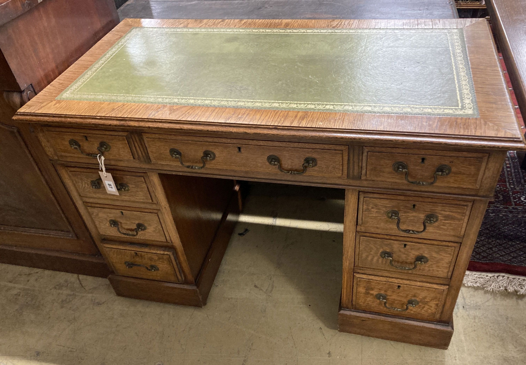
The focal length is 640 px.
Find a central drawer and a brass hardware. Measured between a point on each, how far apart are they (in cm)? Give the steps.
Central drawer: at (248, 155), depth: about 158.0 cm
Brass hardware: at (437, 172), depth: about 147.5 cm
Offset across the image: about 44.0 cm
Depth offset = 158.0 - 147.5 = 10.5 cm
Straight-line distance = sqrt(offset across the image^2 + depth offset^2) = sqrt(44.0^2 + 10.5^2) = 45.2 cm
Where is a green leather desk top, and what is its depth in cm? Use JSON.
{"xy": [287, 71], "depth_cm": 167.3}
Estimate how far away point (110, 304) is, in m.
2.13
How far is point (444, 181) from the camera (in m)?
1.49
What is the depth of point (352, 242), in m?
1.71
